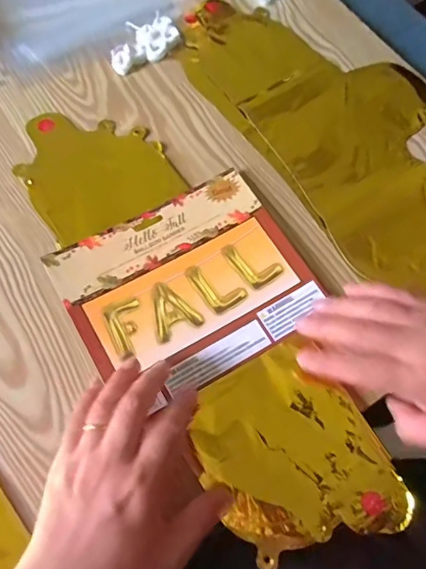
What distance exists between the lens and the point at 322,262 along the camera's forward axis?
0.386 m

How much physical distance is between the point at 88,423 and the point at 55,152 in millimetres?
266

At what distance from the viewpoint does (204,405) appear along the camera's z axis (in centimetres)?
32.4

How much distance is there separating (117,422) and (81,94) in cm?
34.5

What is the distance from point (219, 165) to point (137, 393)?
23.9 cm

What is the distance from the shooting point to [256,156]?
0.430m

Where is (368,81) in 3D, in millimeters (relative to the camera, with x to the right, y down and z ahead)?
(165, -216, 474)

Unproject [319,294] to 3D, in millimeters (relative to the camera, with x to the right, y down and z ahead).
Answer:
(89, 9, 363)

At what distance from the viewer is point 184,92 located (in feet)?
1.516

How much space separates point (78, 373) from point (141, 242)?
124mm

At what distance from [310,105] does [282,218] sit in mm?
151

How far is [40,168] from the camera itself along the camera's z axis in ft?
1.344

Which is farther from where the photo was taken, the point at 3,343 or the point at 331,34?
the point at 331,34

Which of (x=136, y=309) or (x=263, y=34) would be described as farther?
(x=263, y=34)

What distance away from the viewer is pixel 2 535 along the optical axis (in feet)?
0.937

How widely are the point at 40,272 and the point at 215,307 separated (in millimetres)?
152

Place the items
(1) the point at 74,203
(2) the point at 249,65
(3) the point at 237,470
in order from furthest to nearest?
(2) the point at 249,65 > (1) the point at 74,203 > (3) the point at 237,470

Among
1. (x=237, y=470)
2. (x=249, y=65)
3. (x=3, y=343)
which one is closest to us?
(x=237, y=470)

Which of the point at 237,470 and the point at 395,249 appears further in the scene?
the point at 395,249

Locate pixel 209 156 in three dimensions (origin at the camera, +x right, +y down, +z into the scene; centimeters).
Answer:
(-0.4, -12.3, 42.6)

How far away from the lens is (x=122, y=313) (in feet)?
1.164

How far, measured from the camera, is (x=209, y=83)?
474mm

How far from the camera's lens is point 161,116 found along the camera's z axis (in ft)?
1.461
